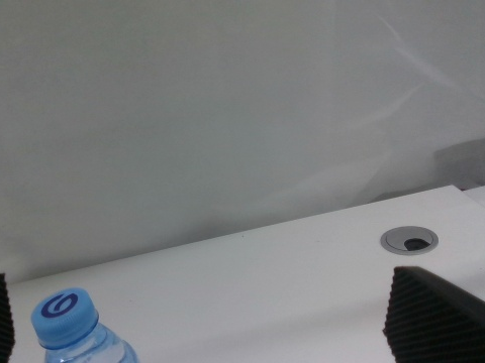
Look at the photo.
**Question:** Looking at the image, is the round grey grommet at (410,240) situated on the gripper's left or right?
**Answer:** right

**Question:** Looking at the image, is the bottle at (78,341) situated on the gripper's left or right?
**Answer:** left

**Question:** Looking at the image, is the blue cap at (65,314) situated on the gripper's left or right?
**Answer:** left

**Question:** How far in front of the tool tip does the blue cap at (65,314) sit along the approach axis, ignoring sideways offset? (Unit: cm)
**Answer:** 9

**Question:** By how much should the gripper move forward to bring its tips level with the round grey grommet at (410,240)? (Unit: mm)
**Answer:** 334

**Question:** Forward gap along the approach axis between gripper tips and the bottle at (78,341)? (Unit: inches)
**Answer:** 3

